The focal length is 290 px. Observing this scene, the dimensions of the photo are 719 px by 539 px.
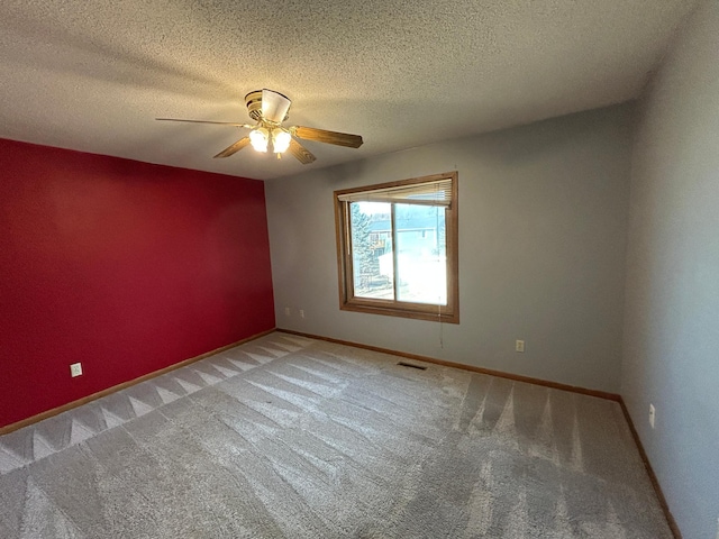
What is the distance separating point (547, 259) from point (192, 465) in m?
3.00

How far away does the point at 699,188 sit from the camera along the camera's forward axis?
116 centimetres

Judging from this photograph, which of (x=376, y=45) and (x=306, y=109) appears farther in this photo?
(x=306, y=109)

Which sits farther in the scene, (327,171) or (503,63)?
(327,171)

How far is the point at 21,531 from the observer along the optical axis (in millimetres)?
1415

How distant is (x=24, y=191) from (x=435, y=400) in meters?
3.73

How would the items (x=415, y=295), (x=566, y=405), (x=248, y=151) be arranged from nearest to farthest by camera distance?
(x=566, y=405), (x=248, y=151), (x=415, y=295)

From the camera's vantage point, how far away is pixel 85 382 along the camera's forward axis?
267 centimetres

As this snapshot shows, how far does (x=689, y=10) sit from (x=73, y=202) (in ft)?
13.5

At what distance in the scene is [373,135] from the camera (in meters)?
2.55

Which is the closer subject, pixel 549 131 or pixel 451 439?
pixel 451 439

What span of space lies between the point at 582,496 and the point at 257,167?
3875mm

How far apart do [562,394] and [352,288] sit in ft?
7.80

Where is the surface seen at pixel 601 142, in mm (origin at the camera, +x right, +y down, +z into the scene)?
(1810, -953, 2176)

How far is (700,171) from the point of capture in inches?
45.3

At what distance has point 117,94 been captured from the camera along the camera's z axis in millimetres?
1676

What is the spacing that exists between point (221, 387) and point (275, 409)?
75cm

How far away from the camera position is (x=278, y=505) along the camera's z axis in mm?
1505

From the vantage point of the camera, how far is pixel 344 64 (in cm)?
149

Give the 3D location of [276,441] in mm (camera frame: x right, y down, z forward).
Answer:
(-567, 1184, 1998)

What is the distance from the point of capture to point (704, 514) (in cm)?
108

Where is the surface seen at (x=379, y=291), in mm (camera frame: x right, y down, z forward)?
(242, 270, 3584)

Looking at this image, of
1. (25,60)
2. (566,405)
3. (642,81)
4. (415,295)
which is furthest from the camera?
(415,295)
